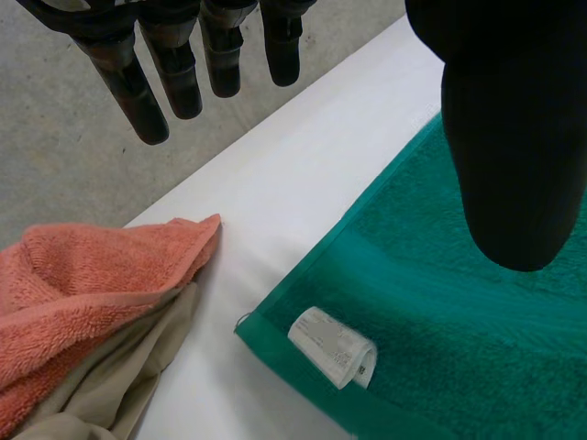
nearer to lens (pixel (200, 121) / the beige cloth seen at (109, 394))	the beige cloth seen at (109, 394)
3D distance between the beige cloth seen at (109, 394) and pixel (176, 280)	8 centimeters
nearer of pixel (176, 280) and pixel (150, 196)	pixel (176, 280)
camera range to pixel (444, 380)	16 centimeters
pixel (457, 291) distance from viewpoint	19 centimeters
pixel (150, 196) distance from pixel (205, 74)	24 centimeters
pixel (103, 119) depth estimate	57 centimeters
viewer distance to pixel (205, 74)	64 centimeters
